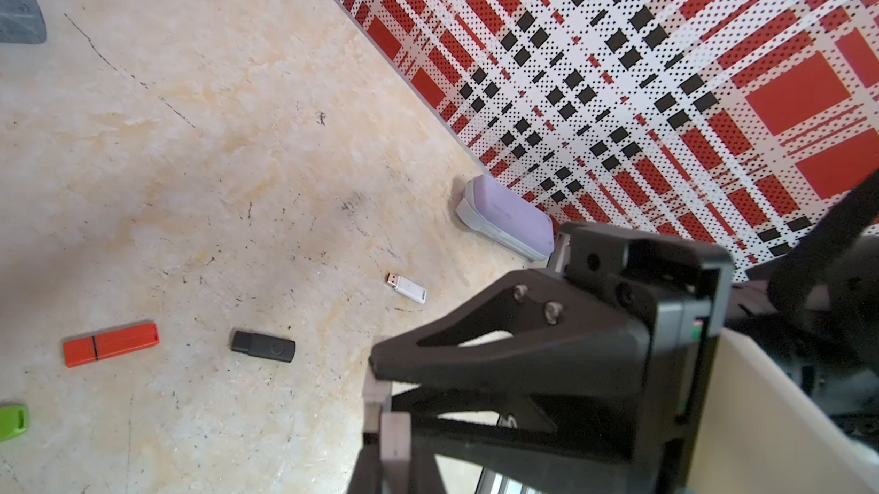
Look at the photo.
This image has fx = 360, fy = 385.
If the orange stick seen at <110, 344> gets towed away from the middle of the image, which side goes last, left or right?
right

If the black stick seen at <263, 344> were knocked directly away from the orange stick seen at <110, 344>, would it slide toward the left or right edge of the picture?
right

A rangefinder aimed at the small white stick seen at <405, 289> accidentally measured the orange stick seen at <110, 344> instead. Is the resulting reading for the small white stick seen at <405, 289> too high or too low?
too low

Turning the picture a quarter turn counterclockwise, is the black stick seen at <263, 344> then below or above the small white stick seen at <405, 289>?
below

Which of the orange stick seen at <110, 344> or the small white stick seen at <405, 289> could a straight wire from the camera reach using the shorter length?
the orange stick

